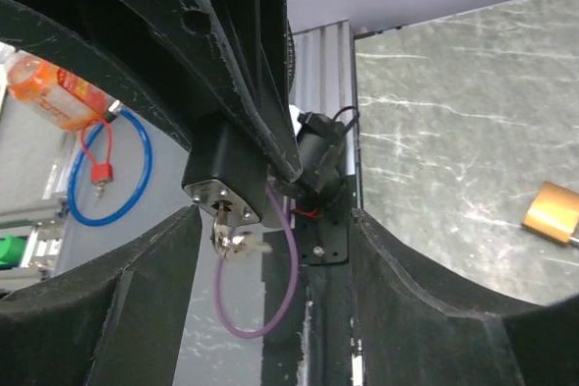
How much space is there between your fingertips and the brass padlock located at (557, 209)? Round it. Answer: roughly 41 centimetres
